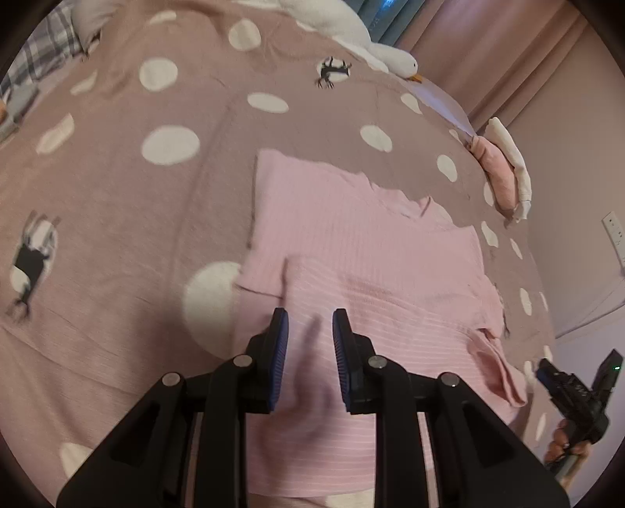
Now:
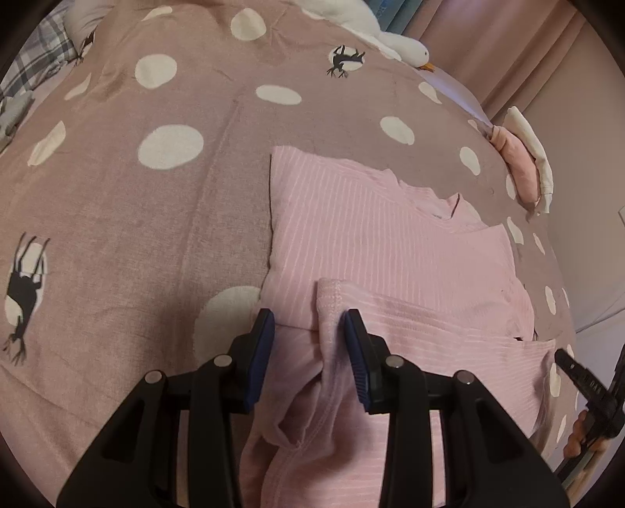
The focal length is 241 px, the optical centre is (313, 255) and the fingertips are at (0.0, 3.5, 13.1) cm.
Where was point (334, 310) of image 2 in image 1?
[299, 279]
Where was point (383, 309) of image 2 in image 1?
[344, 285]
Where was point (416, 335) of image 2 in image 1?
[374, 309]
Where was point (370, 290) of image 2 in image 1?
[334, 268]
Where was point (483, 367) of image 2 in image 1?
[445, 351]
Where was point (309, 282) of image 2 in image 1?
[281, 259]
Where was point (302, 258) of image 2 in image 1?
[276, 240]
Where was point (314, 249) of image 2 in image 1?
[288, 235]
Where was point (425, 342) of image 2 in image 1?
[383, 316]
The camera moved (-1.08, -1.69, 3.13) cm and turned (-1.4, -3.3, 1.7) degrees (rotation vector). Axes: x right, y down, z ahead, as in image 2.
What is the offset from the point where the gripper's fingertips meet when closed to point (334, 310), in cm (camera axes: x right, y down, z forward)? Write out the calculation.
In image 1: (299, 279)
Lens distortion: small
Corrected for the turn = (299, 279) rotated by (1.4, 3.3, -1.7) degrees = (314, 273)
Parallax in y = 273 − 310 = -37 px
Pixels from centre = 273 − 255 = 18 px
Depth = (focal length × move down − pixels from centre × move ahead) / parallax = (241 × (-1.69) − 18 × 3.13) / (-37) = (-407.29 − 56.34) / (-37) = -463.63 / (-37) = 12.5 cm
Right of the camera = (x − centre x) × depth / focal length = (334 − 313) × 12.5 / 241 = 1.1 cm
Down from the camera = (y − centre y) × depth / focal length = (310 − 255) × 12.5 / 241 = 2.9 cm
Offset = (right, down, depth) − fingertips = (1.1, 2.9, 12.5) − (0.0, 3.5, 13.1) = (1.1, -0.6, -0.6) cm
Between the fingers? yes
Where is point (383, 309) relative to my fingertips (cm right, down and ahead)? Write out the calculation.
In image 1: (344, 285)
Lens distortion: too large to triangulate
Depth ≈ 14.9 cm
Right of the camera ≈ 4.5 cm
Down from the camera ≈ 3.5 cm
Offset = (right, down, depth) − fingertips = (4.5, 3.5, 14.9) − (0.0, 3.5, 13.1) = (4.5, 0.0, 1.8) cm
Between the fingers? no
